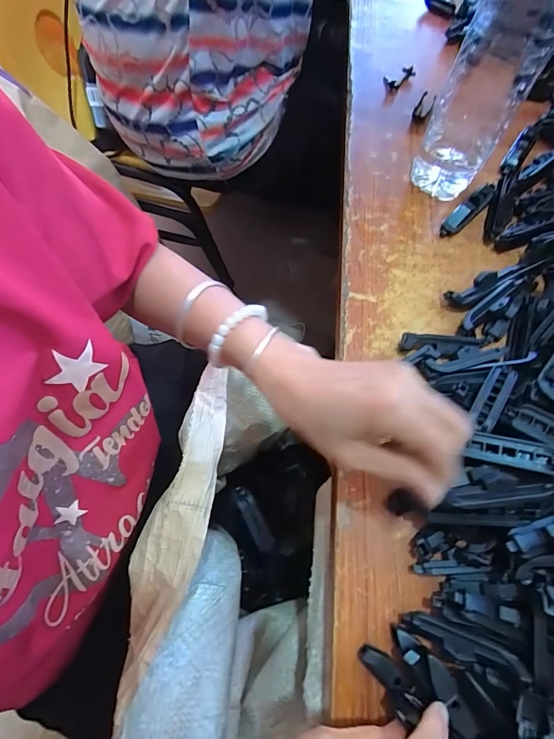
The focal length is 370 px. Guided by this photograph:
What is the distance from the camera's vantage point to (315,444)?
218 millimetres

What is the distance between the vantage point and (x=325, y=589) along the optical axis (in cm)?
31.3

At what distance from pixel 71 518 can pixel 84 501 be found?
14 millimetres

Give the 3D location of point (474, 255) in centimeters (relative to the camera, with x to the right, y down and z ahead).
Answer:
(19.8, -11.4, 36.8)

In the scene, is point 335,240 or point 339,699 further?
point 335,240

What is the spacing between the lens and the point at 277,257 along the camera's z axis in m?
1.107

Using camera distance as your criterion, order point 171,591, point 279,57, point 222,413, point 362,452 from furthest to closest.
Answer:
point 279,57 → point 222,413 → point 171,591 → point 362,452

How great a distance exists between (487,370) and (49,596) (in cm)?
38.6

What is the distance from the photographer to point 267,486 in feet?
1.756

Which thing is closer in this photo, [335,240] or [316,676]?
[316,676]

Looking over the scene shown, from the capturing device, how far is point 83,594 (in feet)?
0.922

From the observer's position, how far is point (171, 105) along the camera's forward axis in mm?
489

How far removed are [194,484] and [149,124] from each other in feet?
1.628

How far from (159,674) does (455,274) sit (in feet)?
1.429

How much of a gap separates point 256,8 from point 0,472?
1.787 feet

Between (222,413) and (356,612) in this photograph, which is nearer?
(356,612)

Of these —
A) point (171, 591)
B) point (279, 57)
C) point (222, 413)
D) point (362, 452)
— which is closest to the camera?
point (362, 452)

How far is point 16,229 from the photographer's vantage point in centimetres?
17.8

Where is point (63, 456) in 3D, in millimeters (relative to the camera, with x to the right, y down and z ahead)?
(-145, 59, 248)

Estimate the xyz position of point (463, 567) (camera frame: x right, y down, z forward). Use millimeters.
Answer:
(131, 140, 258)

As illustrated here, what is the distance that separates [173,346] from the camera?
0.470 metres

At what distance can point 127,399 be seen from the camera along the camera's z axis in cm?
25.7

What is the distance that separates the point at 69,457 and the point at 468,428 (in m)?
0.256
